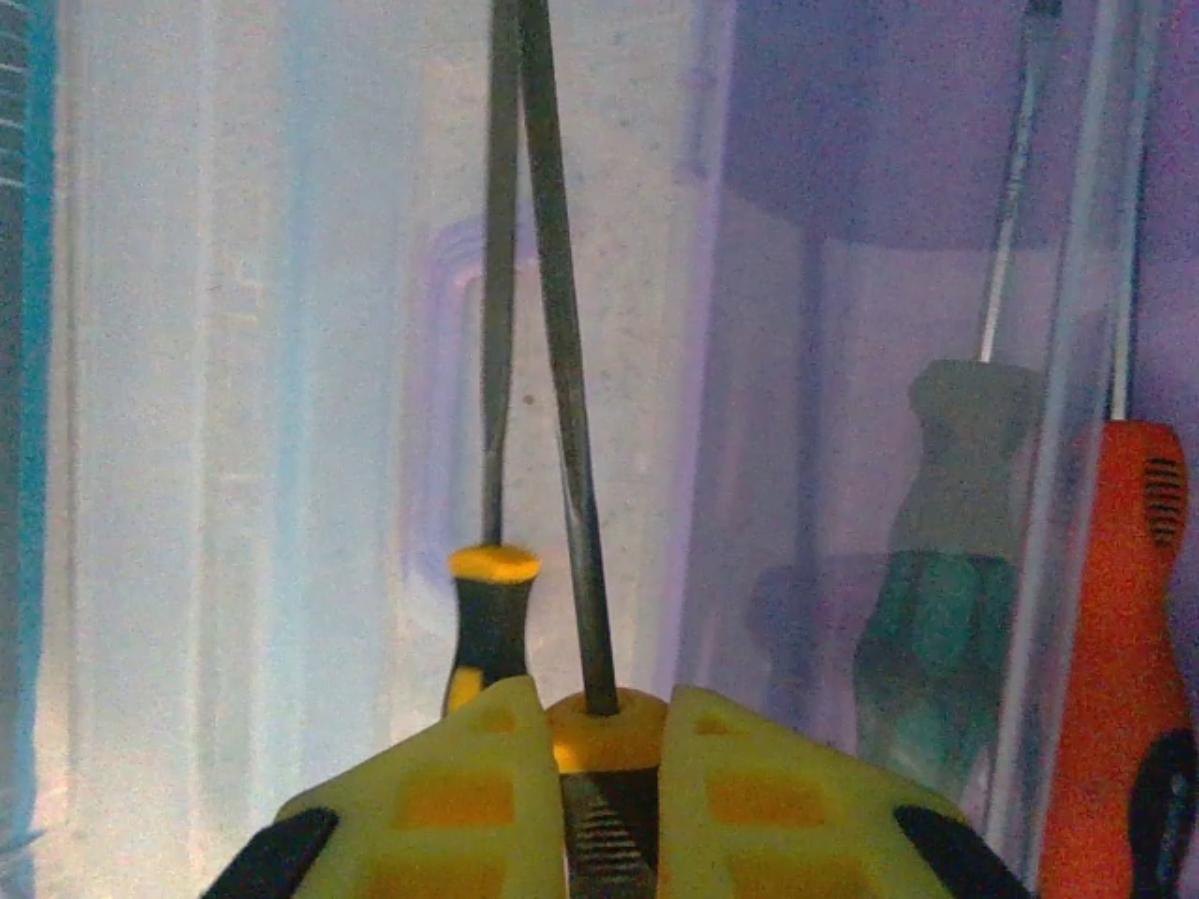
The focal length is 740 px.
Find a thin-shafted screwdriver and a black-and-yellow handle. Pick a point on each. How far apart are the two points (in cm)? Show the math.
Thin-shafted screwdriver: pixel (930, 656), depth ≈ 14.7 cm
Black-and-yellow handle: pixel (493, 575), depth ≈ 13.4 cm
Offset in the image plane ≈ 8.8 cm
Depth offset = 14.7 − 13.4 = 1.3 cm
Total distance = √(offset in the image plane² + depth offset²) = √(8.8² + 1.3²) = 8.9 cm
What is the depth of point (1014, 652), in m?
0.140
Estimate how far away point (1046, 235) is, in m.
0.155
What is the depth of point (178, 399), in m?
0.364
